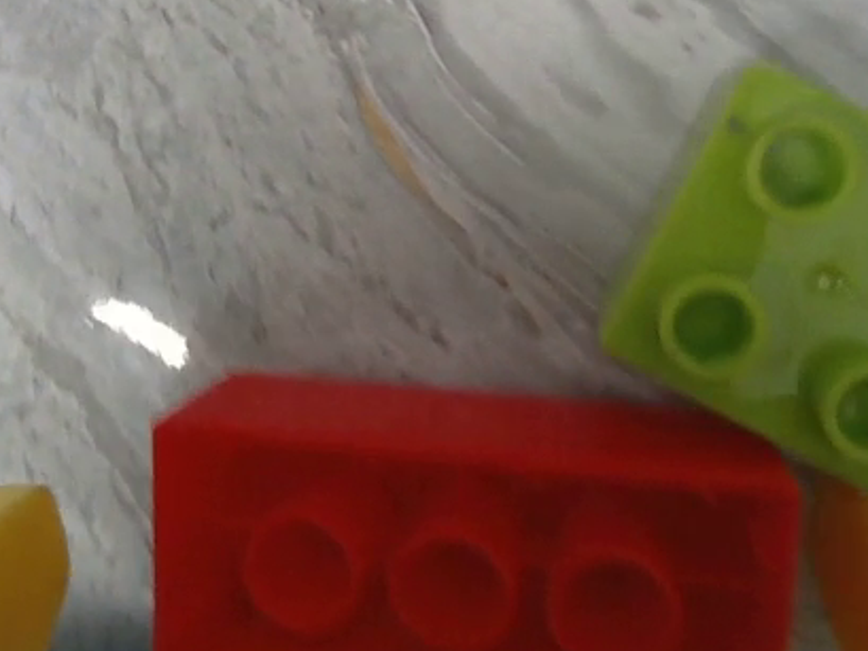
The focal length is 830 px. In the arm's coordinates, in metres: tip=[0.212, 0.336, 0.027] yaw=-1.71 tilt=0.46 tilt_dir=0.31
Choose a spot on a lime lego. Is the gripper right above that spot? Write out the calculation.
Lime lego: at (839, 278)
Spot straight below the gripper: (436, 518)
Gap right in the image ≈ 0.041 m
Gap up in the image ≈ 0.028 m
Image right, in the arm's axes = (cos(yaw), sin(yaw)) = (cos(-1.71), sin(-1.71)) = (-0.139, -0.990)
Image up, in the arm's axes = (-sin(yaw), cos(yaw)) = (0.990, -0.139)
Move = gap right × image right + gap up × image up = 0.041 × (-0.139, -0.990) + 0.028 × (0.990, -0.139) = (0.022, -0.044) m
Target = tip + move = (0.212, 0.336) + (0.022, -0.044) = (0.234, 0.292) m
Length of the move = √(0.022² + (-0.044)²) = 0.049 m
Lined up (within 0.02 m)? 0.049 ≥ 0.02, so no
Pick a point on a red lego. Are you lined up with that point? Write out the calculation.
Red lego: at (478, 562)
Spot straight below the gripper: (436, 518)
Gap right in the image ≈ 0.005 m
Gap up in the image ≈ -0.002 m
Image right, in the arm's axes = (cos(yaw), sin(yaw)) = (cos(-1.71), sin(-1.71)) = (-0.139, -0.990)
Image up, in the arm's axes = (-sin(yaw), cos(yaw)) = (0.990, -0.139)
Move = gap right × image right + gap up × image up = 0.005 × (-0.139, -0.990) + (-0.002) × (0.990, -0.139) = (-0.003, -0.005) m
Target = tip + move = (0.212, 0.336) + (-0.003, -0.005) = (0.209, 0.331) m
Length of the move = √((-0.003)² + (-0.005)²) = 0.006 m
Lined up (within 0.02 m)? 0.006 < 0.02, so yes
